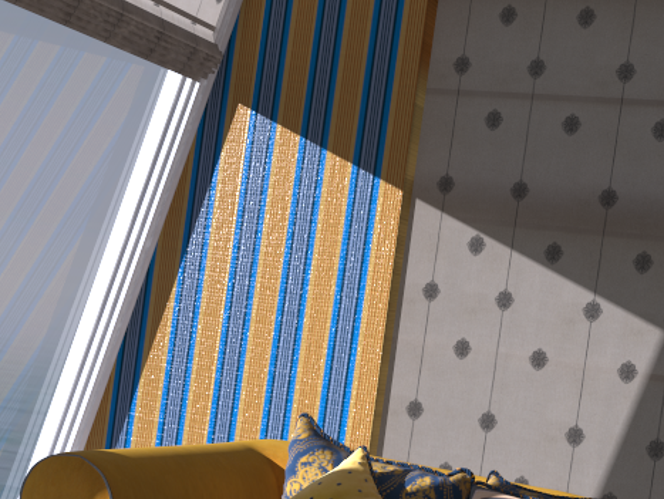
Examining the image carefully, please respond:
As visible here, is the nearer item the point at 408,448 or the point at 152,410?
the point at 408,448

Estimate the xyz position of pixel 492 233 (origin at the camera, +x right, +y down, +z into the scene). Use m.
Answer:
(0.63, -0.06, 4.91)

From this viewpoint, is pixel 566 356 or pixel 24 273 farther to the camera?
pixel 24 273

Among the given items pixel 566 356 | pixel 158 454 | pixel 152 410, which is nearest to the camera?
pixel 158 454

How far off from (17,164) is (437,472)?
27178mm

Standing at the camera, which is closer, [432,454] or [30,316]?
[432,454]

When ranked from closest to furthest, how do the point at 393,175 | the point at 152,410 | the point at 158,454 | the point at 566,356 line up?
the point at 158,454 < the point at 566,356 < the point at 393,175 < the point at 152,410

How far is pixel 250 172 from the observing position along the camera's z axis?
17.7 feet

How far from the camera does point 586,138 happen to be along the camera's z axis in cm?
478

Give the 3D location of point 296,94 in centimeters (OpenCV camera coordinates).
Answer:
(-15, -64, 533)

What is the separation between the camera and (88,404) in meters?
5.54

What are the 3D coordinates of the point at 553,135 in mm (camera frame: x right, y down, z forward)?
(850, -434, 4845)

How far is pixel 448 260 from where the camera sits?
4.98m

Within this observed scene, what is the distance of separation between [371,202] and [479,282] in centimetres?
56

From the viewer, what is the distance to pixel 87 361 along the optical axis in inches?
218

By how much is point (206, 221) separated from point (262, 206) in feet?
0.91

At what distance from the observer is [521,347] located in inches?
189

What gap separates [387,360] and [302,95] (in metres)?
1.16

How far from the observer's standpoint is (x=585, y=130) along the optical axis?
479 cm

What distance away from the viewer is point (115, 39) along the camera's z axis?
4882 mm

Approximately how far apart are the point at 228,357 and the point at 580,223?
1.60 metres

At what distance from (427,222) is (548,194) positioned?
19.9 inches

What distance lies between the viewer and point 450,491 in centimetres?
324
